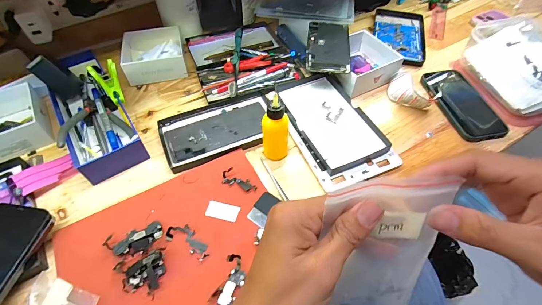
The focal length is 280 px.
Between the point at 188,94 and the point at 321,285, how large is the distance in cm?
39.3

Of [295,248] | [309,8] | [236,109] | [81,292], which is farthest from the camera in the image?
[309,8]

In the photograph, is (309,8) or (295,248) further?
(309,8)

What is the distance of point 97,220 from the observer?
34.0 cm

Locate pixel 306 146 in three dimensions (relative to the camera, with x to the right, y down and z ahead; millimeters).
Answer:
(52, -8, 412)

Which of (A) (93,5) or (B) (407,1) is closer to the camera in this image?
(A) (93,5)

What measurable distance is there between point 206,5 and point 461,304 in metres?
1.099

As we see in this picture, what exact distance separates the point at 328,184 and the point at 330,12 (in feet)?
1.113

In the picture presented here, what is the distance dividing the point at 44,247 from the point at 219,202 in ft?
0.661

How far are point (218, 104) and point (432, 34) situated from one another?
460 mm

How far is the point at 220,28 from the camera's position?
0.593m

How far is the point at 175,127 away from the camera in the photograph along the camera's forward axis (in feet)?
1.428

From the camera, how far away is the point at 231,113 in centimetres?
45.2

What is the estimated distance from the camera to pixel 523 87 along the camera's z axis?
1.430 ft

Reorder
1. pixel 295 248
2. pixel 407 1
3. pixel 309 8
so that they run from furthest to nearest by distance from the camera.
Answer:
pixel 407 1 > pixel 309 8 > pixel 295 248

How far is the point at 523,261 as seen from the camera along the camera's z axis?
170 millimetres

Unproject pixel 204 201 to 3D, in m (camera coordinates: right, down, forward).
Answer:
(-0.084, 0.062, 0.357)

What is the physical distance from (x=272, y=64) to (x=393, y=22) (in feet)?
1.011

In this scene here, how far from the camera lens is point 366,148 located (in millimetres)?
403

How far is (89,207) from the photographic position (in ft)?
1.185

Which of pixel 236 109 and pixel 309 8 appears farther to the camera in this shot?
pixel 309 8

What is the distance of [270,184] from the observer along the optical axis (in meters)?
0.374

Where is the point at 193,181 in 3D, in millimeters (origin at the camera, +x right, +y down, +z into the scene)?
(-102, 38, 376)
